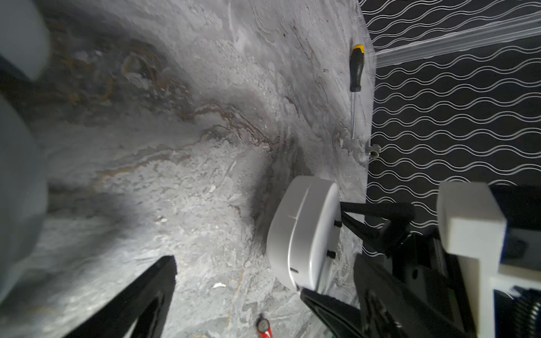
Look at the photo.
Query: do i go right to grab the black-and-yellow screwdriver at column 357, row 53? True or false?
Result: True
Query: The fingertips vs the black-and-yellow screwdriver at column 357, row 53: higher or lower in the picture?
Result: The fingertips are lower in the picture.
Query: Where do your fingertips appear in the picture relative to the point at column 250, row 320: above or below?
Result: In the picture, the fingertips are above the point at column 250, row 320.
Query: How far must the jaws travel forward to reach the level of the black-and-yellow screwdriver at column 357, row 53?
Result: Still 37.7 cm.
